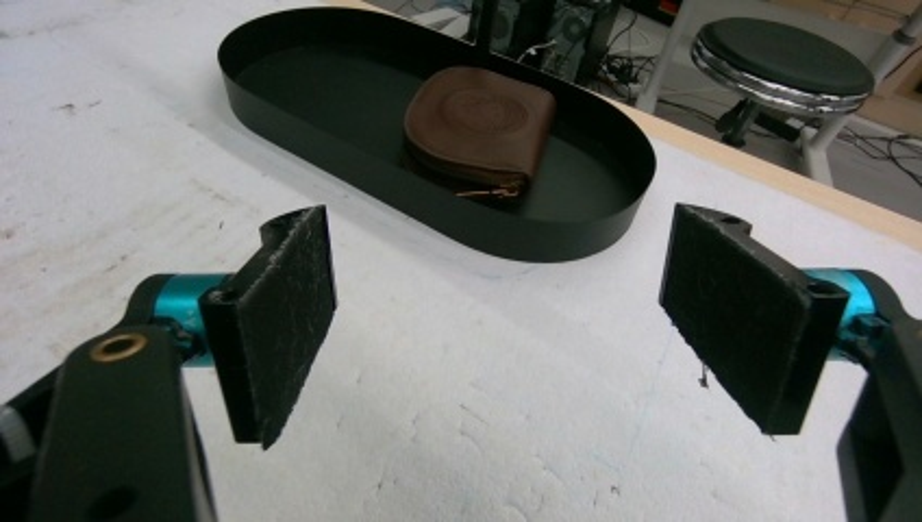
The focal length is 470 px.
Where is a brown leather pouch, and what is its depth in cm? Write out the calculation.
Location: (479, 118)
Edges: (406, 110), (540, 155)
Span in pixels = √((540 − 406)² + (155 − 110)²) = 141 px
Actual span ≈ 8.3 cm
Distance = focal length × actual span / span in pixels = 470 × 8.3 / 141 = 27.7 cm
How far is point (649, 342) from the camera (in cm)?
21.9
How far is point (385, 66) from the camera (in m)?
0.37
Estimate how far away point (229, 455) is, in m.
0.16
